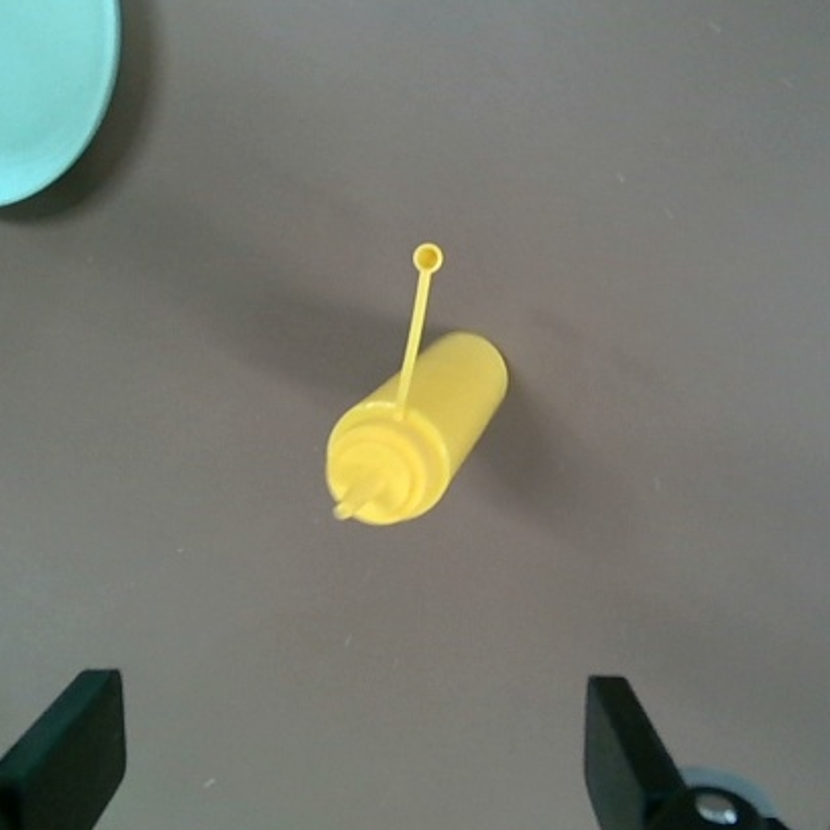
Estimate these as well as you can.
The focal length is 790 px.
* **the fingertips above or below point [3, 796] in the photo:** Above.
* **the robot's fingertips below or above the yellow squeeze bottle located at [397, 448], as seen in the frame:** Below.
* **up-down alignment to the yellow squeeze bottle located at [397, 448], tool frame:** Up by 3.2 cm.
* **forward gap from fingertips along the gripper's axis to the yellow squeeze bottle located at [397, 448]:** 11.6 cm.
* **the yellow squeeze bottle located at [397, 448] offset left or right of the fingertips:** Right by 0.6 cm.
